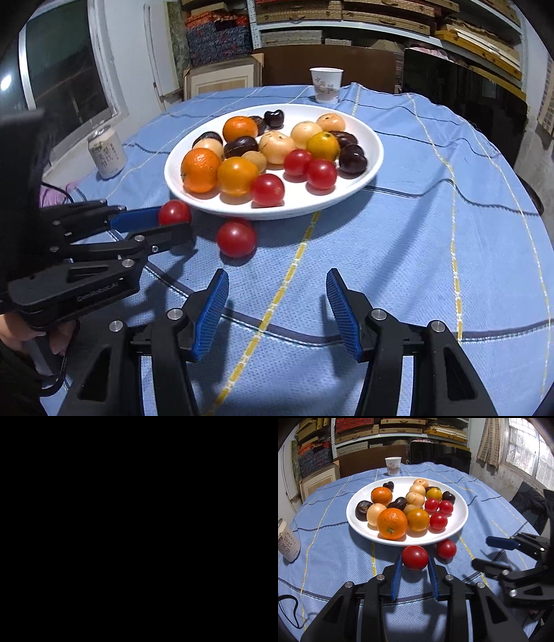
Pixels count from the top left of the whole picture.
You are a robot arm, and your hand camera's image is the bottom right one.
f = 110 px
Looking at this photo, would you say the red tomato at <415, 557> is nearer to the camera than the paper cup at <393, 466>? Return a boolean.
true
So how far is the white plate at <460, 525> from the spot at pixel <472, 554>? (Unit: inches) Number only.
2.3
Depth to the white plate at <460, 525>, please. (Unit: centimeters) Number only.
15.4
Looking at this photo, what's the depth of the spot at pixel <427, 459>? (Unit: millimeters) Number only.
1086
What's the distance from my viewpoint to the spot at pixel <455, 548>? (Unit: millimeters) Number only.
144
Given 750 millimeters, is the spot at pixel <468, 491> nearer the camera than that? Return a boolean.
true
